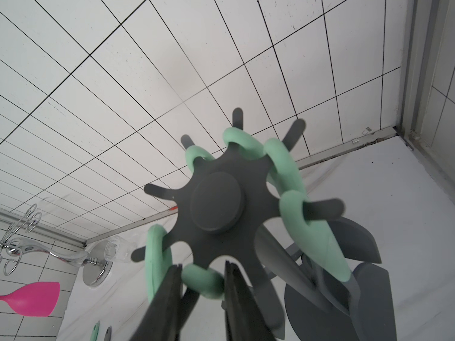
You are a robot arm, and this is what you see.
Forward distance along the tool axis, fingertips to the marble @ column 440, row 262, in centimetres?
Roughly 15.3 cm.
Say whether the arm needs to shift left or right to align with the marble @ column 440, row 262.
That's right.
